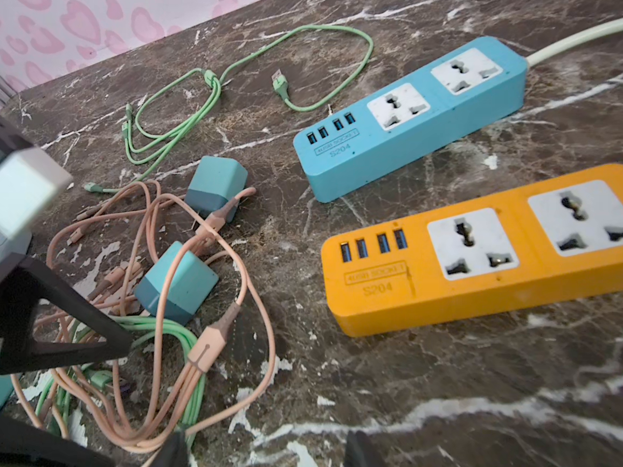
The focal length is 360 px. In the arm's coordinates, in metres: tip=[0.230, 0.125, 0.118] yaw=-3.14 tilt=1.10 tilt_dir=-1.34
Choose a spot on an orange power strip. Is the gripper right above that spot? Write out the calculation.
Orange power strip: pixel (574, 236)
Going straight down, the gripper lands at: (359, 439)
Gap right in the image ~ 0.116 m
Gap up in the image ~ 0.075 m
Image right, in the arm's axes = (cos(yaw), sin(yaw)) = (cos(-3.14), sin(-3.14)) = (-1.000, -0.002)
Image up, in the arm's axes = (-sin(yaw), cos(yaw)) = (0.002, -1.000)
Move = gap right * image right + gap up * image up = 0.116 * (-1.000, -0.002) + 0.075 * (0.002, -1.000) = (-0.116, -0.075) m
New position = tip + move = (0.230, 0.125) + (-0.116, -0.075) = (0.114, 0.050) m
Distance to move = sqrt((-0.116)**2 + (-0.075)**2) = 0.138 m
Lined up (within 0.02 m)? 0.138 >= 0.02, so no
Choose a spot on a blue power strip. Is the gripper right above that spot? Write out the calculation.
Blue power strip: pixel (462, 92)
Going straight down, the gripper lands at: (359, 439)
Gap right in the image ~ 0.098 m
Gap up in the image ~ 0.186 m
Image right, in the arm's axes = (cos(yaw), sin(yaw)) = (cos(-3.14), sin(-3.14)) = (-1.000, -0.002)
Image up, in the arm's axes = (-sin(yaw), cos(yaw)) = (0.002, -1.000)
Move = gap right * image right + gap up * image up = 0.098 * (-1.000, -0.002) + 0.186 * (0.002, -1.000) = (-0.098, -0.186) m
New position = tip + move = (0.230, 0.125) + (-0.098, -0.186) = (0.132, -0.061) m
Distance to move = sqrt((-0.098)**2 + (-0.186)**2) = 0.210 m
Lined up (within 0.02 m)? 0.210 >= 0.02, so no
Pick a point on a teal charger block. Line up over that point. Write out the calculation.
Teal charger block: pixel (218, 182)
Going straight down, the gripper lands at: (359, 439)
Gap right in the image ~ -0.088 m
Gap up in the image ~ 0.168 m
Image right, in the arm's axes = (cos(yaw), sin(yaw)) = (cos(-3.14), sin(-3.14)) = (-1.000, -0.002)
Image up, in the arm's axes = (-sin(yaw), cos(yaw)) = (0.002, -1.000)
Move = gap right * image right + gap up * image up = -0.088 * (-1.000, -0.002) + 0.168 * (0.002, -1.000) = (0.088, -0.168) m
New position = tip + move = (0.230, 0.125) + (0.088, -0.168) = (0.318, -0.043) m
Distance to move = sqrt(0.088**2 + (-0.168)**2) = 0.190 m
Lined up to begin with (within 0.02 m)? 0.190 >= 0.02, so no
